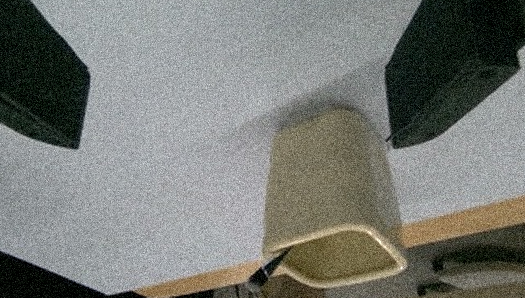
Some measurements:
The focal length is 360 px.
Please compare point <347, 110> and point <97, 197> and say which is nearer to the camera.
point <347, 110>
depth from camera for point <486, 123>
10.9 inches
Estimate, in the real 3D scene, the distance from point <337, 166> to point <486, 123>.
5.6 inches
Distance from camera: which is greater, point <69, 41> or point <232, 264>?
point <232, 264>
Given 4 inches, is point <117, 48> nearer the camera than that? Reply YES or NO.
NO
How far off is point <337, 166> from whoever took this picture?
9.1 inches
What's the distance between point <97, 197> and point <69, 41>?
8.1 inches
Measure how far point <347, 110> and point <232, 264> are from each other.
13.1 inches
